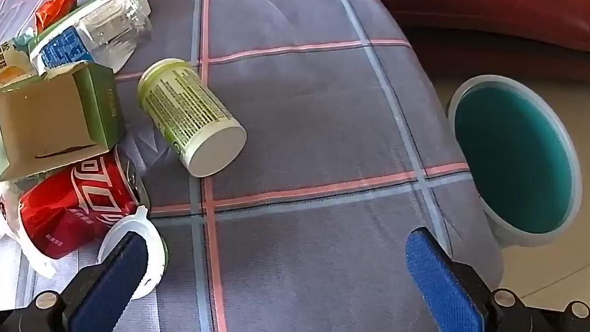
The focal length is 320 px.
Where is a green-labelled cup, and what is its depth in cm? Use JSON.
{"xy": [189, 115], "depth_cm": 20.8}
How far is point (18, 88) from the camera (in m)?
0.145
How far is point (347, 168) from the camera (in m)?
0.235
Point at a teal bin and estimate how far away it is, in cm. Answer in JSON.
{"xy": [517, 158], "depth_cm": 39.3}
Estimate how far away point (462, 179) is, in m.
0.224
